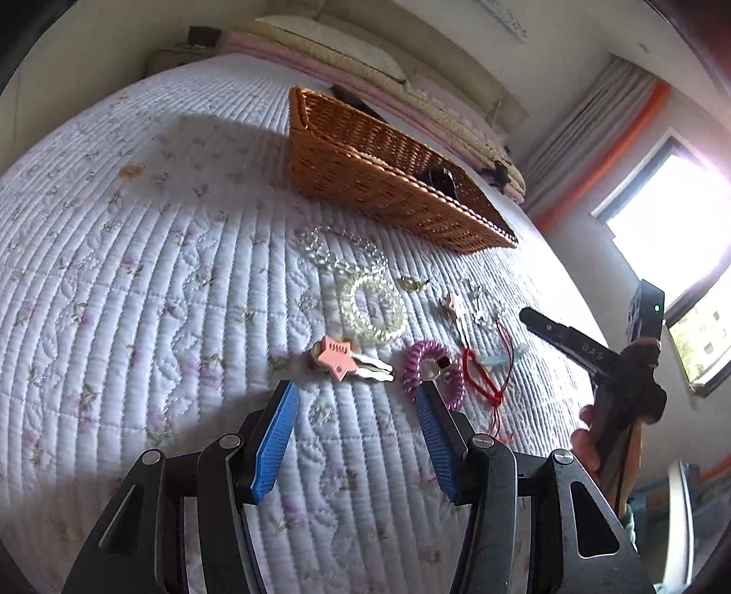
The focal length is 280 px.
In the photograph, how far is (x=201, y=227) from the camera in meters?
0.150

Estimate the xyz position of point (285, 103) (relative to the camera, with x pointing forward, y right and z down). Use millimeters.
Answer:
(376, -128, -361)

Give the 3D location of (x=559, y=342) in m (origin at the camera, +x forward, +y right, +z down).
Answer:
(0.205, 0.179, 0.026)

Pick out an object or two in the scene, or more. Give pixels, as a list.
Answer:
- purple coil band (434, 370)
- red cord (484, 384)

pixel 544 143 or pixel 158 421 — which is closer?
pixel 158 421

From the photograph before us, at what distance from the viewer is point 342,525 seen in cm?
10.0

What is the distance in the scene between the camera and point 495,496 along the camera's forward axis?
0.053m

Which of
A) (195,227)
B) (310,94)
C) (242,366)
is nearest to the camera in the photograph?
(242,366)

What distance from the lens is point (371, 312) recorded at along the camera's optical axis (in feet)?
0.611

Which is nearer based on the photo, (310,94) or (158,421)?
(158,421)

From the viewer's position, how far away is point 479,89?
1317mm

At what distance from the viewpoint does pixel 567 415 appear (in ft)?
0.904

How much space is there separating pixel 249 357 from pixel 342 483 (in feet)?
0.242

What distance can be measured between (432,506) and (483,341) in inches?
6.53

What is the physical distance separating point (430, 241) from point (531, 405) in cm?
20.8

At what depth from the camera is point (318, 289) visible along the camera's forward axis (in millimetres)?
174

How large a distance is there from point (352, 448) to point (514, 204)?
5.498 feet

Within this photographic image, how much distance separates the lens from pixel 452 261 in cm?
30.5
